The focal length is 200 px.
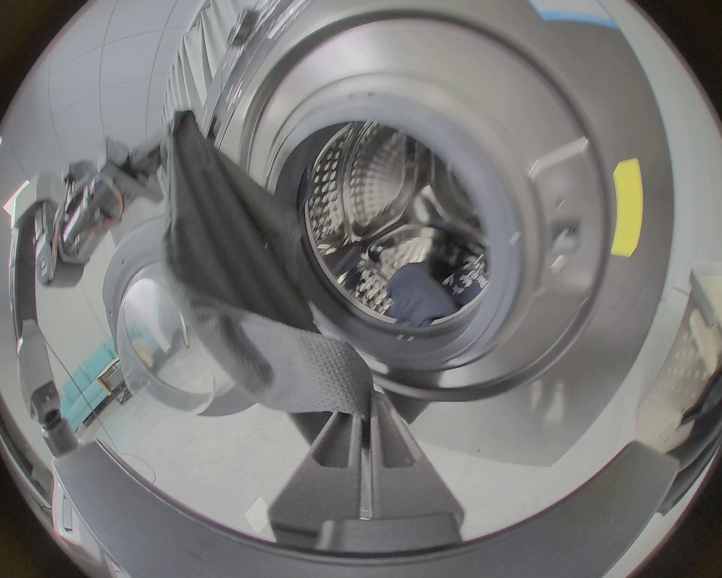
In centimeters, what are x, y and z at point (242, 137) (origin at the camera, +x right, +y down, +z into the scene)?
(-16.9, -21.3, 20.7)

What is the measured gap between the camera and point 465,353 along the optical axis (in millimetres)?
194

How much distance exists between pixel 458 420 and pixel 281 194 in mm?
439

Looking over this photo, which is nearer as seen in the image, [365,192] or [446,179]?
[446,179]

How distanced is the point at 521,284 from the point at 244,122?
365 millimetres

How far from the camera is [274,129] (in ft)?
0.60

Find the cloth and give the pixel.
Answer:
(301, 361)

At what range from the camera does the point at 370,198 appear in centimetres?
49.2

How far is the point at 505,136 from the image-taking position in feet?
0.29

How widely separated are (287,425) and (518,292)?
76.4 centimetres

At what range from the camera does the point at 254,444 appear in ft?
1.71

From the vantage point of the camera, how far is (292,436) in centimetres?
52.7

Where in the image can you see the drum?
(392,226)

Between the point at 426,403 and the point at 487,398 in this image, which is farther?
the point at 426,403

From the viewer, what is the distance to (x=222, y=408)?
1.151ft

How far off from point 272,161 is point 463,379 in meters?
0.36

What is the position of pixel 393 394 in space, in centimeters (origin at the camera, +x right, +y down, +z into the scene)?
(5.8, 19.1, 32.0)

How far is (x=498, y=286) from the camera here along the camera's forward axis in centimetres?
14.0

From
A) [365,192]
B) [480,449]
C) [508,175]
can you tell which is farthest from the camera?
[365,192]
